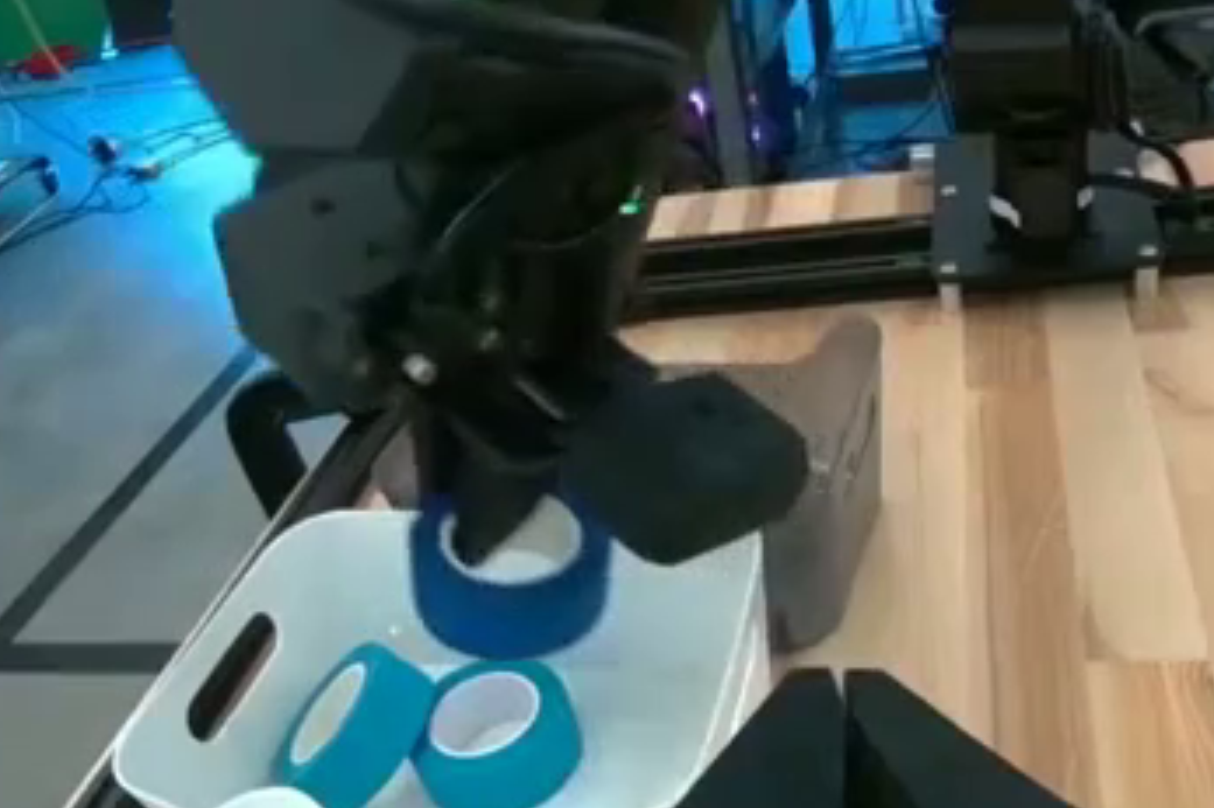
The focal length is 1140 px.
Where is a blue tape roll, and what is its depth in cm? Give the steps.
Pixel: (502, 701)
Opposite edges: (418, 765), (574, 713)
Size in the image = √((574 - 418)² + (765 - 713)²) = 164 px
True size ≈ 5.7 cm
Depth = focal length × true size / size in the image = 1140 × 5.7 / 164 = 39.6 cm
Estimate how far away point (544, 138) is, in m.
0.258
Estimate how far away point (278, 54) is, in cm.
20.7
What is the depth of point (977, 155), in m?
0.742
